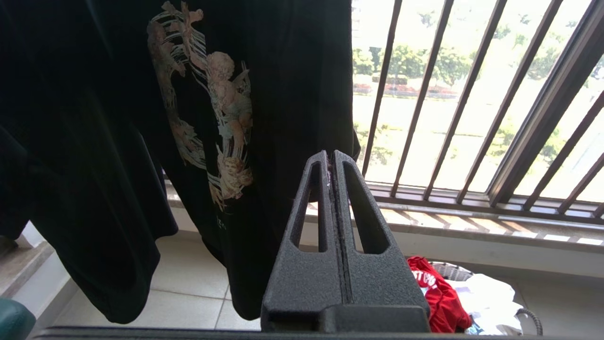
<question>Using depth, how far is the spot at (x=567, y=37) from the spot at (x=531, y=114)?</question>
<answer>24.0 cm</answer>
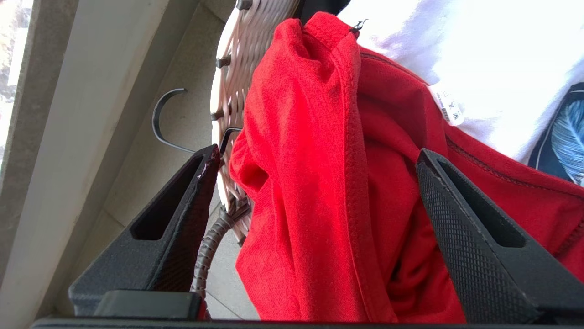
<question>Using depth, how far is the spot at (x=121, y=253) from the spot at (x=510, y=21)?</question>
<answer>18.8 cm</answer>
